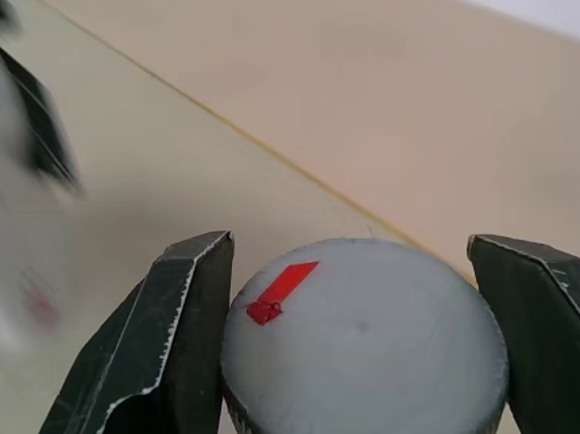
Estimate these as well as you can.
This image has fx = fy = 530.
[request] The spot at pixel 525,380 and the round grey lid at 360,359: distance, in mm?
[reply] 24
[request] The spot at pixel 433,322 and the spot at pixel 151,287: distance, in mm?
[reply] 43
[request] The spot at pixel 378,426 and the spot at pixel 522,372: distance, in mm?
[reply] 24
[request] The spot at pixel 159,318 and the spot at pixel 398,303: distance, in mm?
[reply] 39
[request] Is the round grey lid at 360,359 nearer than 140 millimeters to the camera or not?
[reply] yep
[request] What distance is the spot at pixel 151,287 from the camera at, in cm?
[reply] 7.3
